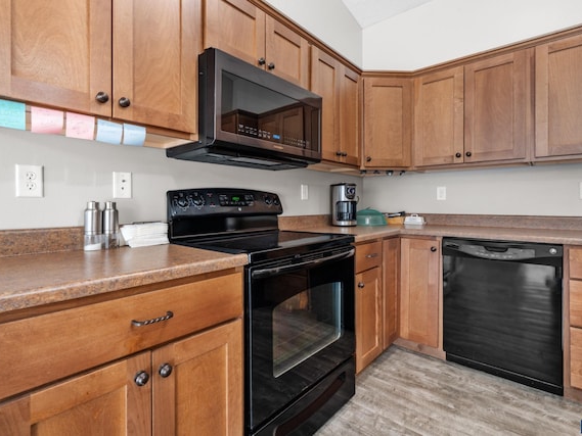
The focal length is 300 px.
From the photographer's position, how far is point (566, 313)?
161cm

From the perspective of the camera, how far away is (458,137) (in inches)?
88.3

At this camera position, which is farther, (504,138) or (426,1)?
(426,1)

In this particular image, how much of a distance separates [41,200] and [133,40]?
690 mm

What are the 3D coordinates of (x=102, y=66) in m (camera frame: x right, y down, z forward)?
(-0.64, -0.52, 1.05)

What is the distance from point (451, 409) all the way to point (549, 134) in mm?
1780

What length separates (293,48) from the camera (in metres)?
1.80

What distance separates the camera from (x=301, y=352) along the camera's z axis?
1389 millimetres

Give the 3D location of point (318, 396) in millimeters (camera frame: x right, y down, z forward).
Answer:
(133, 856, 1447)

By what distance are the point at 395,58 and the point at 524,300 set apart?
221cm

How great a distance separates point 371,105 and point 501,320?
1.77m

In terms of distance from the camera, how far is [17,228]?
112 cm

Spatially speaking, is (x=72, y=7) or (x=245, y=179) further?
(x=245, y=179)

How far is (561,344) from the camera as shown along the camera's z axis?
1.63 metres

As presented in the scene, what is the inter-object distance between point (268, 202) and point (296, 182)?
407mm

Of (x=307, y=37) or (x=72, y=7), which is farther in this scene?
(x=307, y=37)

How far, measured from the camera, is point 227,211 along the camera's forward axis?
5.60 ft

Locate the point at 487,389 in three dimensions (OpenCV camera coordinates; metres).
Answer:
(1.16, 1.02, 1.76)

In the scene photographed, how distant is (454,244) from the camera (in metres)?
1.97

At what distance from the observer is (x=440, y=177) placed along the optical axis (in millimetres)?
2601

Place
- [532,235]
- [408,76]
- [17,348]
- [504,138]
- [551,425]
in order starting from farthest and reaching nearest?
1. [408,76]
2. [504,138]
3. [532,235]
4. [551,425]
5. [17,348]

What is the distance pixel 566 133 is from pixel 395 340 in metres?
1.79

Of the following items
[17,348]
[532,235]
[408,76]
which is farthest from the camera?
[408,76]
